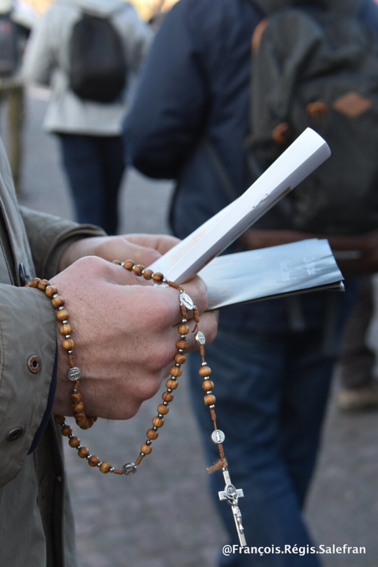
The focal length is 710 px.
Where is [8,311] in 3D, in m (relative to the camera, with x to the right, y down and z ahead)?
(-0.24, 0.04, 0.96)

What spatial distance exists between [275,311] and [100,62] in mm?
2874

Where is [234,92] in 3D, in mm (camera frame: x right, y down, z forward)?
(141, -596, 2205)

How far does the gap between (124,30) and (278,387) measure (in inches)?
128

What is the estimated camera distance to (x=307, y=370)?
7.97 feet

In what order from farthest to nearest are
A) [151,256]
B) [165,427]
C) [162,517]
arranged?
[165,427], [162,517], [151,256]

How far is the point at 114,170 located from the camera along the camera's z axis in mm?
4969

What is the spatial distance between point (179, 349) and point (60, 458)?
12.1 inches

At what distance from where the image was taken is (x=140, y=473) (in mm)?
3303

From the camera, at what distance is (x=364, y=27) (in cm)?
221

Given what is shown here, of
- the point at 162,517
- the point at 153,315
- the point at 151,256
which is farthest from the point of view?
the point at 162,517

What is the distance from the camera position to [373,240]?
2227 mm

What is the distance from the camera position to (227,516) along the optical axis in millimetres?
2324

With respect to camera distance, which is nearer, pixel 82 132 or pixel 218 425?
pixel 218 425

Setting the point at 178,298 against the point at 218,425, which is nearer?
the point at 178,298

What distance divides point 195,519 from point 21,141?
18.0 feet

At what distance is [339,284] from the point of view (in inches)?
47.2

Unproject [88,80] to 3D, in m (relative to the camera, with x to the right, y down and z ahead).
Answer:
(-0.65, -1.32, 4.61)

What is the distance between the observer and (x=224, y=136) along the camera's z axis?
7.35 feet

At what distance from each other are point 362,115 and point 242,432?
1.06 meters

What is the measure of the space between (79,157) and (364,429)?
2.58m

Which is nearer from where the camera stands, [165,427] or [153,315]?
[153,315]

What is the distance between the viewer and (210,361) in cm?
232
